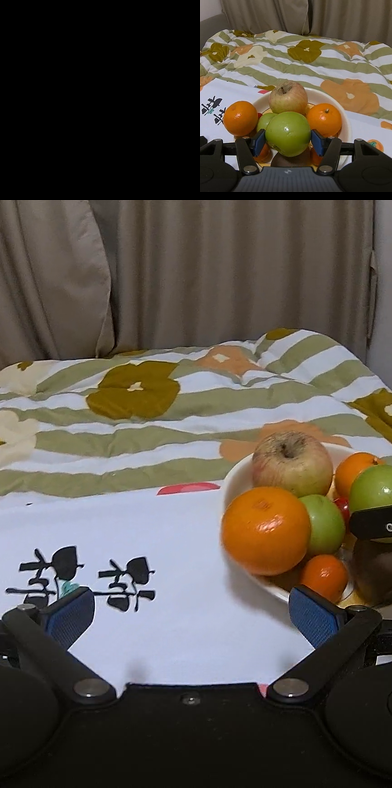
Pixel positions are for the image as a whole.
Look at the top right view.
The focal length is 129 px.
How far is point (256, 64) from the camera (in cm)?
78.8
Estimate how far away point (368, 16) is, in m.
0.753
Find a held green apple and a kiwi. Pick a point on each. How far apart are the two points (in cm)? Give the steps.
Held green apple: pixel (288, 134), depth ≈ 11.8 cm
Kiwi: pixel (290, 161), depth ≈ 15.9 cm
Difference in the image plane ≈ 5.0 cm
Depth difference = 15.9 − 11.8 = 4.1 cm
Straight-line distance = √(difference in the image plane² + depth difference²) = √(5.0² + 4.1²) = 6.5 cm
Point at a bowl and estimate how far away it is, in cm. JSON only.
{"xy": [345, 119], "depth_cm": 20.3}
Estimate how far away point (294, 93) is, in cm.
21.3
